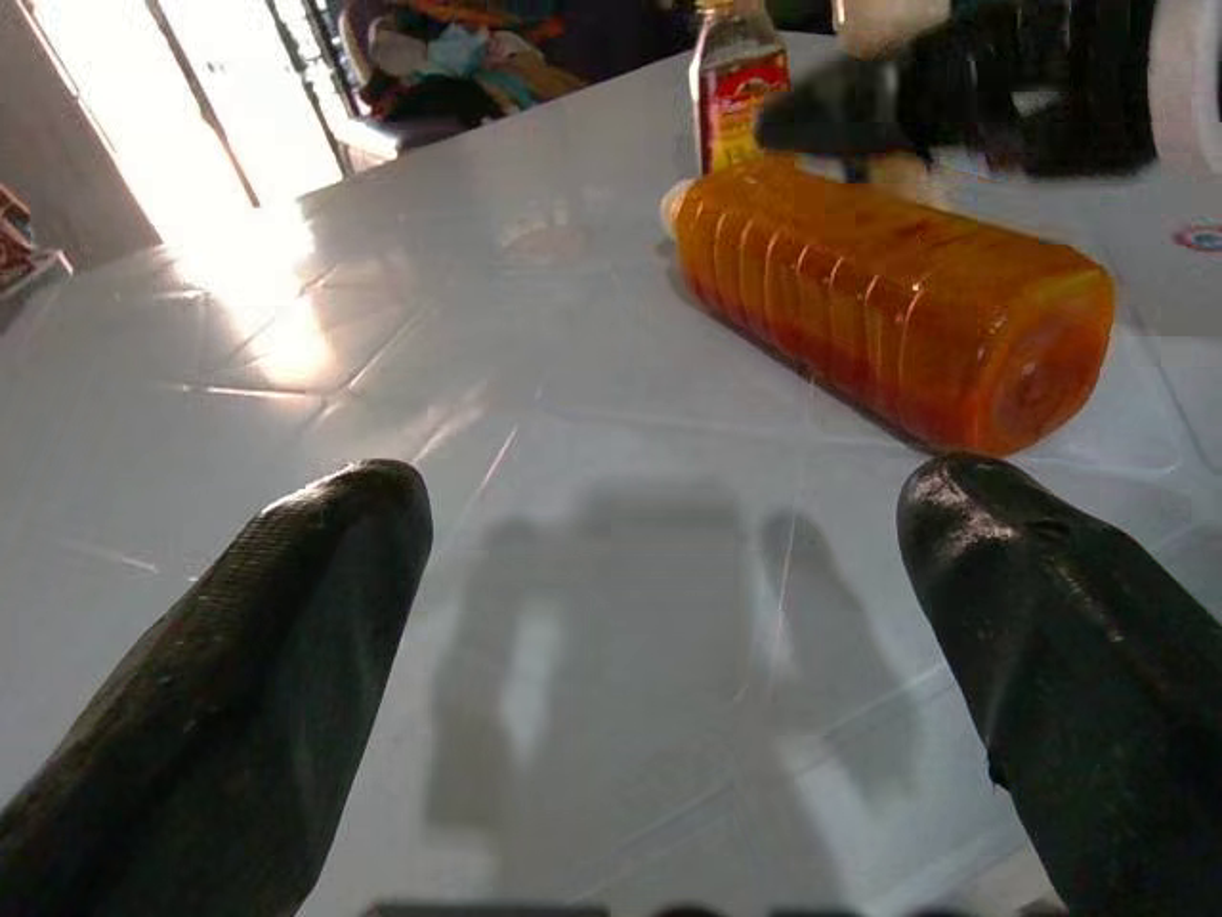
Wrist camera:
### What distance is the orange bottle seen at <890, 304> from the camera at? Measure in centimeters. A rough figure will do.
23 cm

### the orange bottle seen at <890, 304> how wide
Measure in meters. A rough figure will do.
0.07 m

